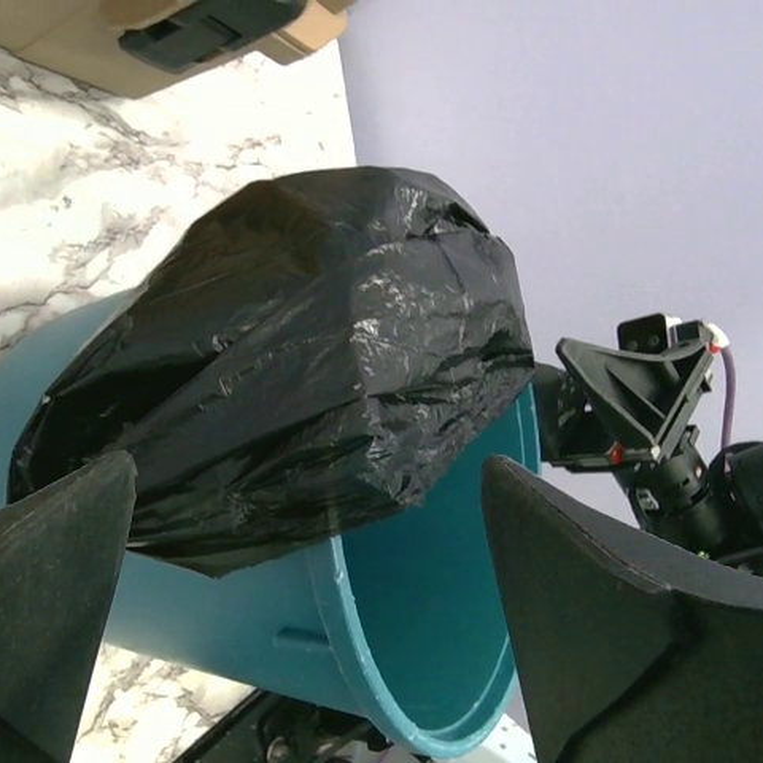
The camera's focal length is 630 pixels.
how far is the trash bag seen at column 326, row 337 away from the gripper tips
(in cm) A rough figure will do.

5 cm

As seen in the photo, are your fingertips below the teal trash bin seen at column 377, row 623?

no

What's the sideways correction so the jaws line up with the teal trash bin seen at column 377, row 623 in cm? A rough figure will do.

3 cm right

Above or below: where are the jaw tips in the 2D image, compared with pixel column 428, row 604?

above

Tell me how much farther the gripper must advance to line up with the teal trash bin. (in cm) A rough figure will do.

4 cm

